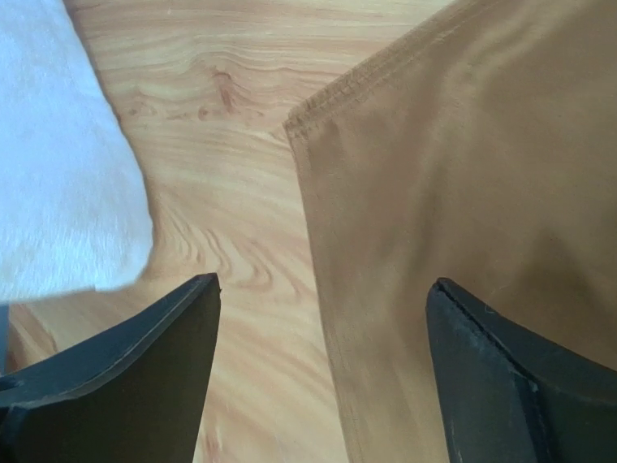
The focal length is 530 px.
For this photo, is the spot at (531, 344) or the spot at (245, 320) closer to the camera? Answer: spot at (531, 344)
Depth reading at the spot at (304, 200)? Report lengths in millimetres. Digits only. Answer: 215
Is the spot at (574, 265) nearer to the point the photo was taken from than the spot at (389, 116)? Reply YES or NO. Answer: YES
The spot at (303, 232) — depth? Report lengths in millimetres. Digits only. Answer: 215
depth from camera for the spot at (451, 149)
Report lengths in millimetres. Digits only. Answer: 167
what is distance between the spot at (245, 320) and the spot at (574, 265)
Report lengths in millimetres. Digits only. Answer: 147
